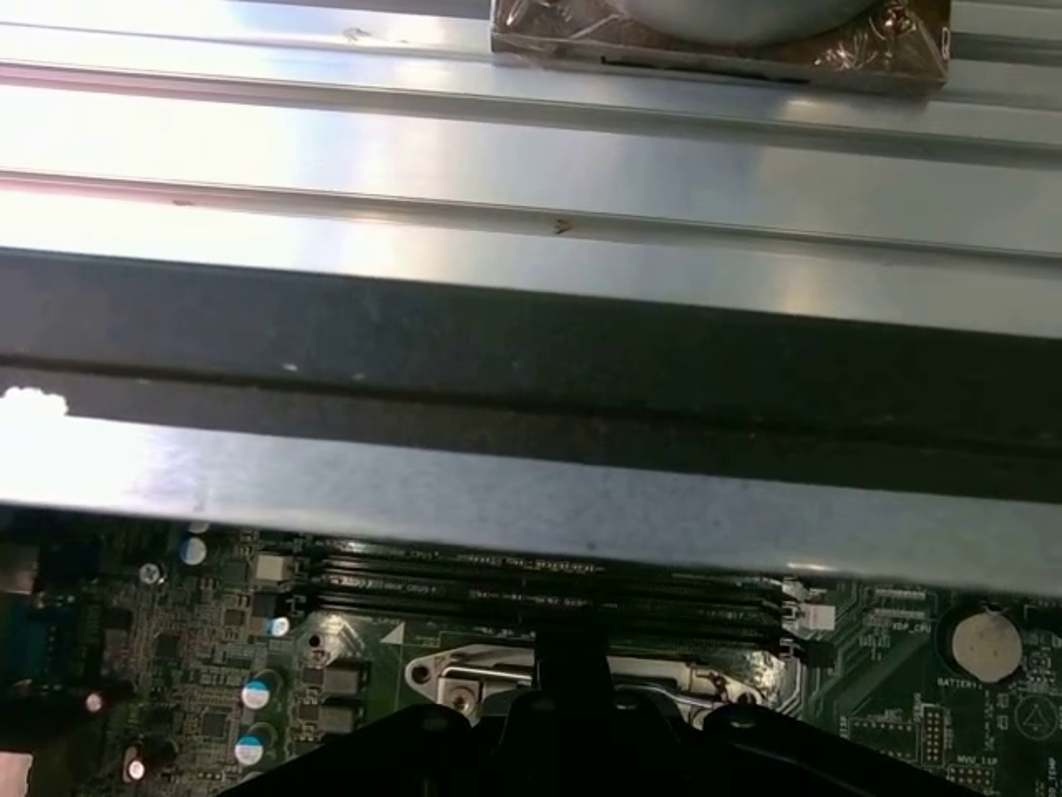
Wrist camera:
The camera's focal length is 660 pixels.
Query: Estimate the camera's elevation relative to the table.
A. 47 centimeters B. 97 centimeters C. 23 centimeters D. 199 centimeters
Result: C. 23 centimeters
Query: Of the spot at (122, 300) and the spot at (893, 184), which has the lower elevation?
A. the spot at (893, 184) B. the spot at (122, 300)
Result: A. the spot at (893, 184)
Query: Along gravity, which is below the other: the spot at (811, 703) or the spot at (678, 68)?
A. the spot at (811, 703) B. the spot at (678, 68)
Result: B. the spot at (678, 68)
